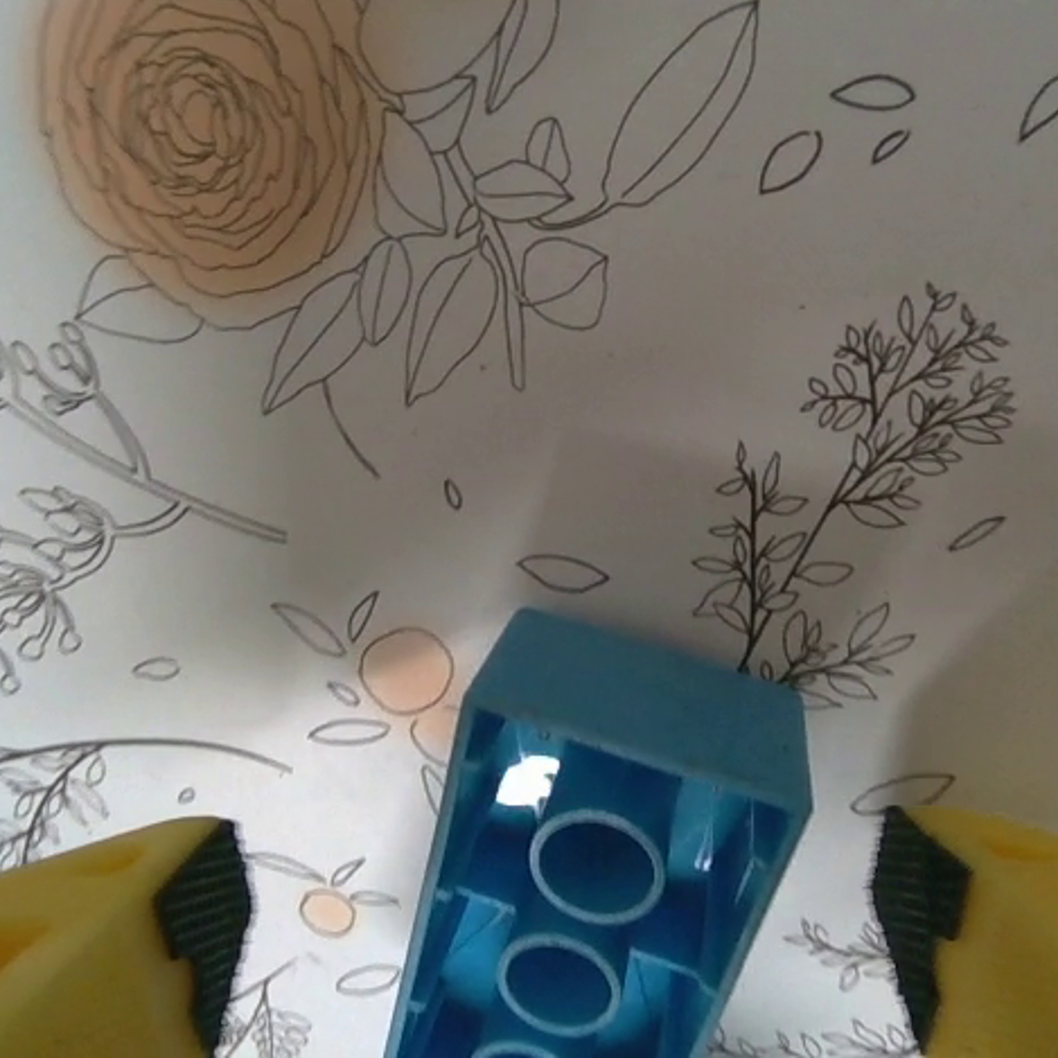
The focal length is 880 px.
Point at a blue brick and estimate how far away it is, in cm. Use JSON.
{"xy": [626, 808], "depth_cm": 8.5}
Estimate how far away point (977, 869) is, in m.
0.074
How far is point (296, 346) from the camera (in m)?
0.096
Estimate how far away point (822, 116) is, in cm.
7.8
